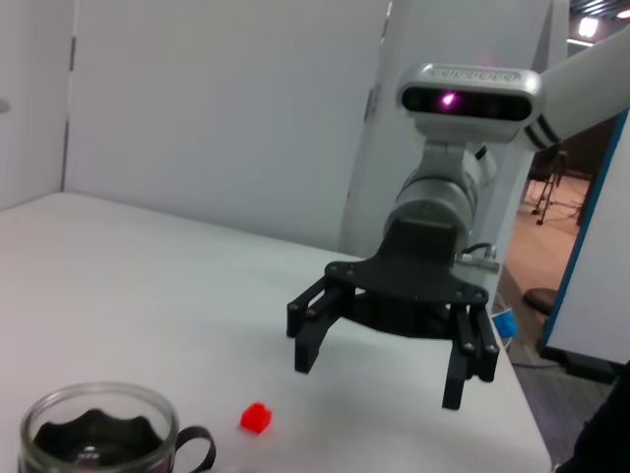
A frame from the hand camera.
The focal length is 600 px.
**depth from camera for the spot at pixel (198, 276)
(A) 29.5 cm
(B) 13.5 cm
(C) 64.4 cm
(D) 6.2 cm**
(C) 64.4 cm

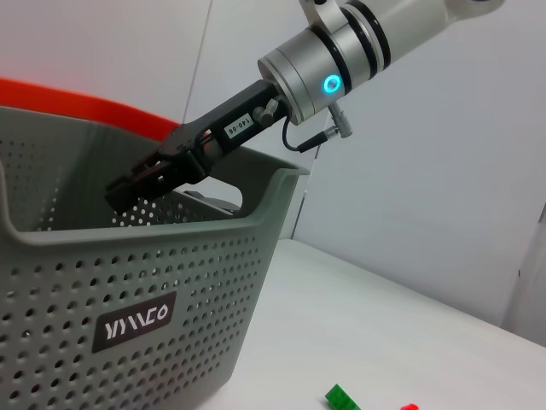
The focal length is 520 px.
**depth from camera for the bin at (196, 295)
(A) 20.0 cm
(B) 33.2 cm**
(B) 33.2 cm

